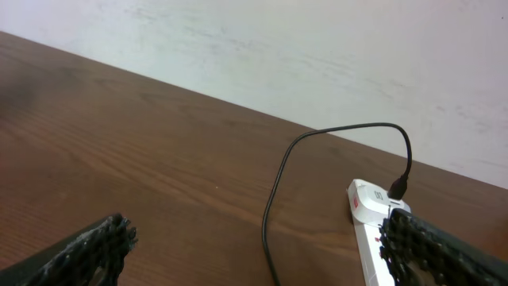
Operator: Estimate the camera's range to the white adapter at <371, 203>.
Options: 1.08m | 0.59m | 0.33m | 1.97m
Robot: 0.33m
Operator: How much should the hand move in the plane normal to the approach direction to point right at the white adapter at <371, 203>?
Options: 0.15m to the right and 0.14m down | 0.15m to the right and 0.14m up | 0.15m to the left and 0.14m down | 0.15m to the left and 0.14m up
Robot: 0.15m to the right and 0.14m down
